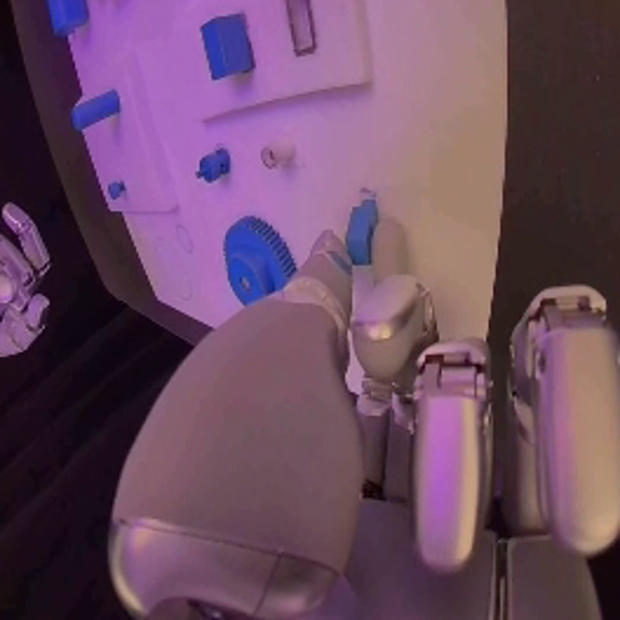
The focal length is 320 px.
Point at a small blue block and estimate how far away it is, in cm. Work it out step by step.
Pixel: (226, 38)
Edges: (220, 16), (234, 73)
Size in pixels = sqrt((234 - 220)^2 + (73 - 16)^2) = 59 px
Physical size ≈ 2.3 cm
Distance = focal length * physical size / size in pixels = 320 * 2.3 / 59 = 12.5 cm
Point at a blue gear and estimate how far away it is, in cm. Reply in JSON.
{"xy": [257, 257], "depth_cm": 20.5}
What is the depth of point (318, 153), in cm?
15.5
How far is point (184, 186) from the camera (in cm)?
23.7
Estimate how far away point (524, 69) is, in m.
0.087
